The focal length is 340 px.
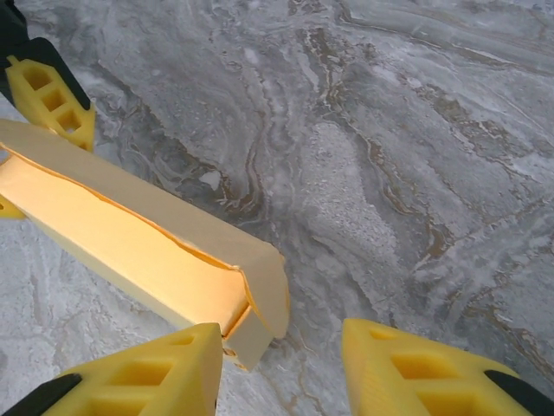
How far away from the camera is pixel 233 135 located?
33.8cm

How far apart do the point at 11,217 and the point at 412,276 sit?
256 millimetres

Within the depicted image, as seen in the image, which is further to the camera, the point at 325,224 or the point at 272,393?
the point at 325,224

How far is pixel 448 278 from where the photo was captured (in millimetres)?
249

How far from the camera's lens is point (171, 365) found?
0.07 metres

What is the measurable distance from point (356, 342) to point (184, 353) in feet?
0.13

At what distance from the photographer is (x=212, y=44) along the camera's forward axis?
418 mm

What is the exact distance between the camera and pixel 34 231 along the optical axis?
0.30 metres

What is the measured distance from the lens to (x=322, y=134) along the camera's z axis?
0.33 meters

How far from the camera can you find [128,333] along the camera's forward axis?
0.25 metres

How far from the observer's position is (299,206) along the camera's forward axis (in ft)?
0.95

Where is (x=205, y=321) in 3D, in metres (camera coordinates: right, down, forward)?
(-0.027, 0.042, 0.126)

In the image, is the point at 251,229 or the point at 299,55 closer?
the point at 251,229

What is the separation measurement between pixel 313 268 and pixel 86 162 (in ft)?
0.56

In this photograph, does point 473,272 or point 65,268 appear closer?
point 473,272

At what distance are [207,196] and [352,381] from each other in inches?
9.44

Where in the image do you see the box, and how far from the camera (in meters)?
[130,251], 0.137 meters

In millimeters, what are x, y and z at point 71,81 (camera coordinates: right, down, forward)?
(-114, -70, 185)
